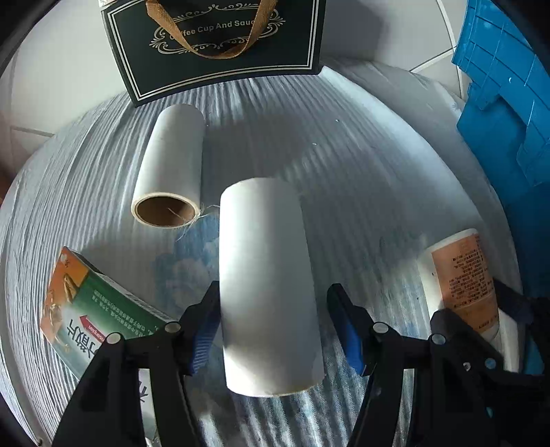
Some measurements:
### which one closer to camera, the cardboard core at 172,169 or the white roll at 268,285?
The white roll.

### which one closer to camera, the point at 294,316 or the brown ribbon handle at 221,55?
The point at 294,316.

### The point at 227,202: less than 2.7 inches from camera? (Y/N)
N.

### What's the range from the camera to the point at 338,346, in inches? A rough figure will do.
4 inches.

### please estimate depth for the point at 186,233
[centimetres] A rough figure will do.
14 centimetres.

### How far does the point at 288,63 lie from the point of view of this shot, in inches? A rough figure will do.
9 inches.

